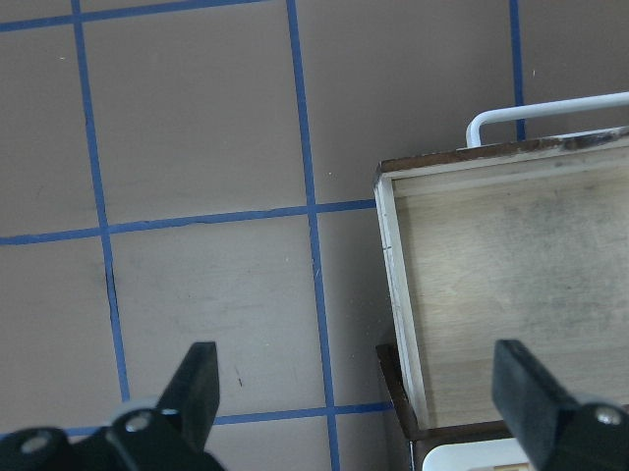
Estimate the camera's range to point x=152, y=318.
534 millimeters.
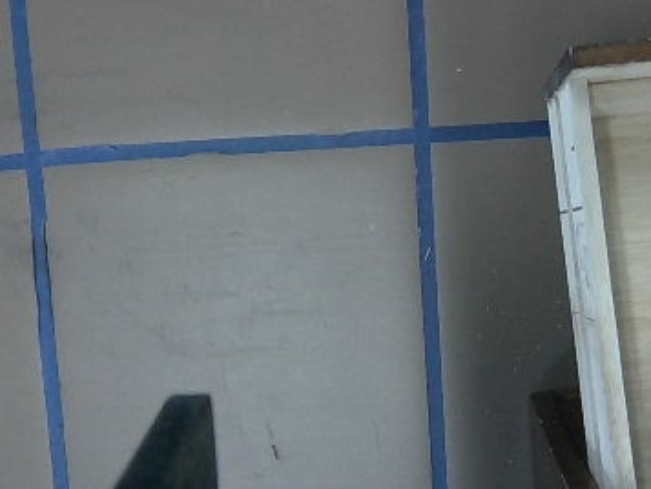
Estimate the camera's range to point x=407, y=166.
518 millimeters.
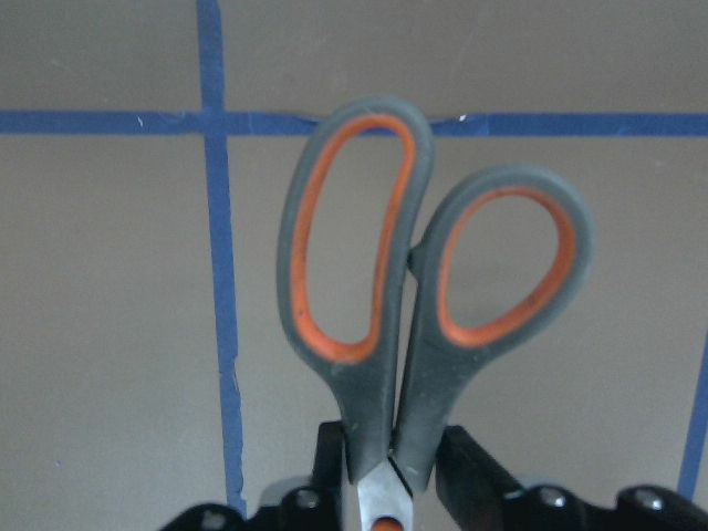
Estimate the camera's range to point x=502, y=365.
254 millimeters.
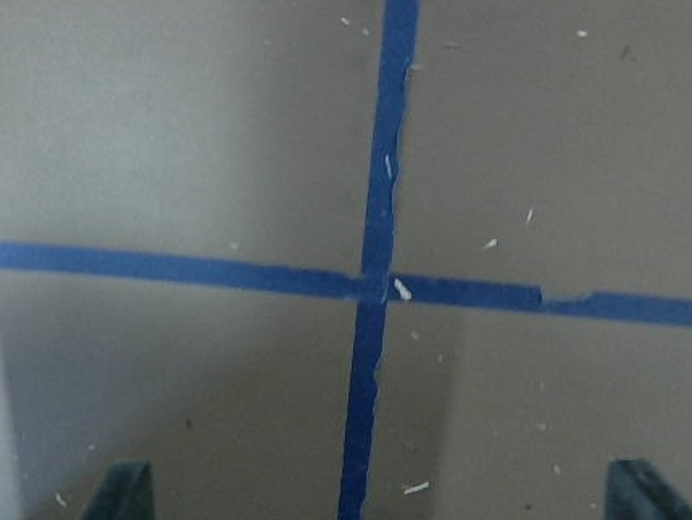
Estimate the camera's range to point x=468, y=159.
237 millimeters.
